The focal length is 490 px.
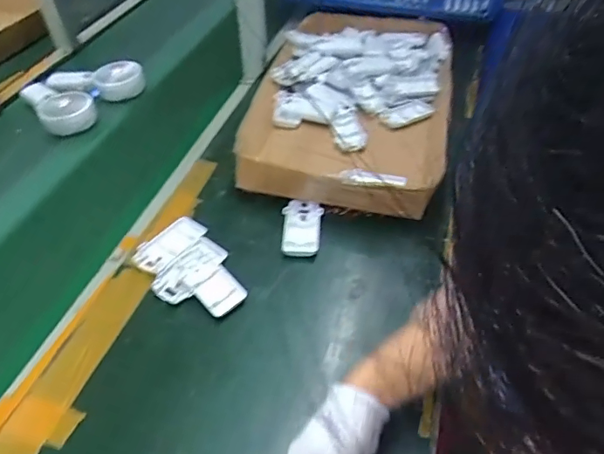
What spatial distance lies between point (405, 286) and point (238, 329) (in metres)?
0.212

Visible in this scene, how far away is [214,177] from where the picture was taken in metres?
0.749

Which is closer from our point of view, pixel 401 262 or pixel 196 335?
pixel 196 335

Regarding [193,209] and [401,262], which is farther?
[193,209]

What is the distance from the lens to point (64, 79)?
0.919m

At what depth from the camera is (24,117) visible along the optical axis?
0.894 metres

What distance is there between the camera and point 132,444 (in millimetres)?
481

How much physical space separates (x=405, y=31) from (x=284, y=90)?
1.073 feet

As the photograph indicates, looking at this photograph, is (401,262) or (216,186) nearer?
(401,262)

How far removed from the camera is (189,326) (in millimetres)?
569

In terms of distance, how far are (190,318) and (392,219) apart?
29.5 cm

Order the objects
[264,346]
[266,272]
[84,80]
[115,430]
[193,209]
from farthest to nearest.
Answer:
[84,80]
[193,209]
[266,272]
[264,346]
[115,430]

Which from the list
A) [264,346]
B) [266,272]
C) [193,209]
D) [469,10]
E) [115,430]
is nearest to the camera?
[115,430]

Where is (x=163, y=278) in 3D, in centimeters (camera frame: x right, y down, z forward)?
(-16.7, 6.2, 59.7)

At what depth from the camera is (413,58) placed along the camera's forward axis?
3.164 ft

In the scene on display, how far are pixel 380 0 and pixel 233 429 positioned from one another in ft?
3.018

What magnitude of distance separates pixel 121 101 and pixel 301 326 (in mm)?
582

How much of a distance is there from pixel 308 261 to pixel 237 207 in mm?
137

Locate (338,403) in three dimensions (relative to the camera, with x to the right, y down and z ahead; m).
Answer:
(0.031, 0.150, 0.421)

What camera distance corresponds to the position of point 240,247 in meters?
0.650

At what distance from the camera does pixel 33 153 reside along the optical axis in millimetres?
892

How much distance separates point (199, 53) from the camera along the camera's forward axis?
102.6cm

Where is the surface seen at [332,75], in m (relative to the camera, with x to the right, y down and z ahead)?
(0.058, -0.282, 0.920)
